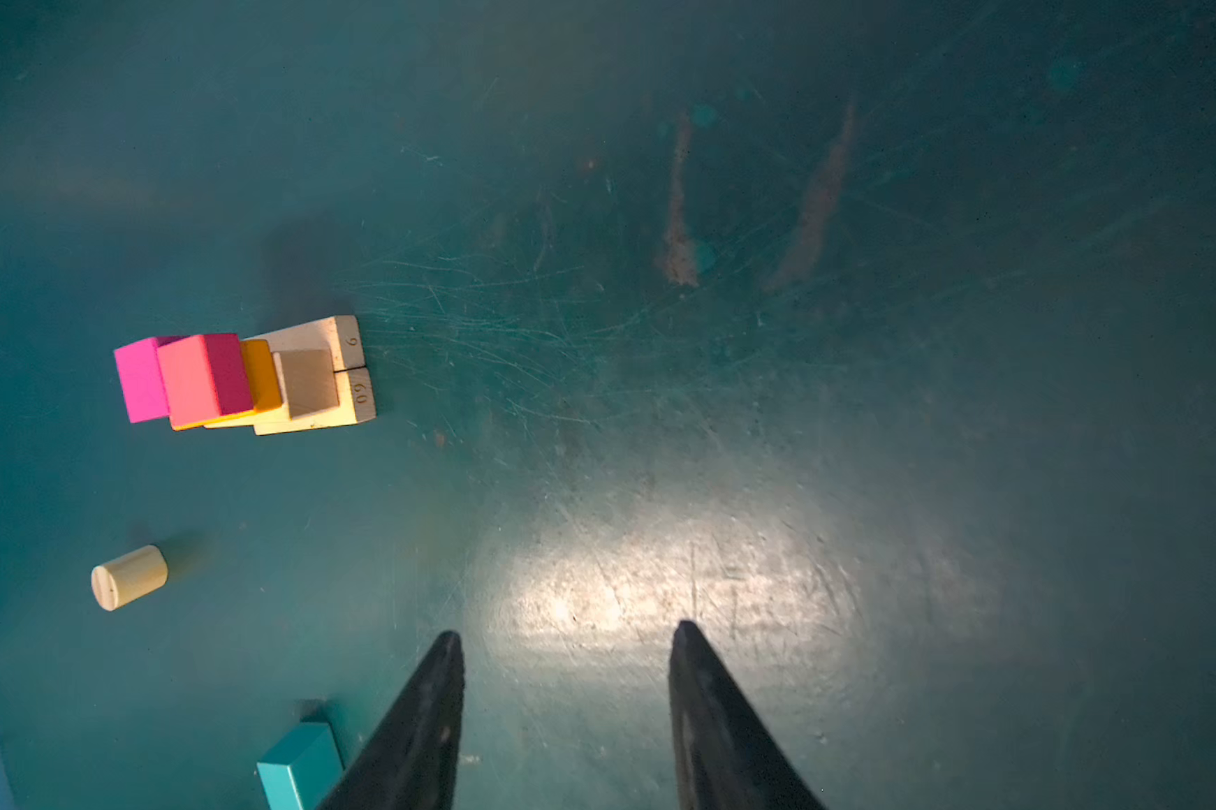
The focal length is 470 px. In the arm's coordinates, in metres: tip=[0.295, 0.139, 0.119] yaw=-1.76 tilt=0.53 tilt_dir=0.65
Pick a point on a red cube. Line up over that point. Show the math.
Red cube: at (203, 368)
Where the gripper would land: (655, 485)
Gap right in the image: about -0.156 m
Gap up in the image: about 0.047 m
Image right, in the arm's axes = (cos(yaw), sin(yaw)) = (cos(-1.76), sin(-1.76)) = (-0.188, -0.982)
Image up, in the arm's axes = (-sin(yaw), cos(yaw)) = (0.982, -0.188)
Move = gap right * image right + gap up * image up = -0.156 * (-0.188, -0.982) + 0.047 * (0.982, -0.188) = (0.075, 0.144) m
New position = tip + move = (0.295, 0.139) + (0.075, 0.144) = (0.370, 0.283) m
Length of the move = sqrt(0.075^2 + 0.144^2) = 0.162 m
Already lined up (within 0.02 m)? 0.162 >= 0.02, so no
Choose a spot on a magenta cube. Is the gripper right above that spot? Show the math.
Magenta cube: at (138, 356)
Where the gripper would land: (655, 485)
Gap right in the image: about -0.197 m
Gap up in the image: about 0.050 m
Image right, in the arm's axes = (cos(yaw), sin(yaw)) = (cos(-1.76), sin(-1.76)) = (-0.188, -0.982)
Image up, in the arm's axes = (-sin(yaw), cos(yaw)) = (0.982, -0.188)
Move = gap right * image right + gap up * image up = -0.197 * (-0.188, -0.982) + 0.050 * (0.982, -0.188) = (0.086, 0.184) m
New position = tip + move = (0.295, 0.139) + (0.086, 0.184) = (0.381, 0.323) m
Length of the move = sqrt(0.086^2 + 0.184^2) = 0.203 m
Lined up (within 0.02 m)? 0.203 >= 0.02, so no
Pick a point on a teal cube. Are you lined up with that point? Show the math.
Teal cube: at (301, 766)
Where the gripper would land: (655, 485)
Gap right in the image: about -0.194 m
Gap up in the image: about -0.174 m
Image right, in the arm's axes = (cos(yaw), sin(yaw)) = (cos(-1.76), sin(-1.76)) = (-0.188, -0.982)
Image up, in the arm's axes = (-sin(yaw), cos(yaw)) = (0.982, -0.188)
Move = gap right * image right + gap up * image up = -0.194 * (-0.188, -0.982) + (-0.174) * (0.982, -0.188) = (-0.134, 0.223) m
New position = tip + move = (0.295, 0.139) + (-0.134, 0.223) = (0.161, 0.362) m
Length of the move = sqrt((-0.134)^2 + 0.223^2) = 0.260 m
Lined up (within 0.02 m)? 0.260 >= 0.02, so no
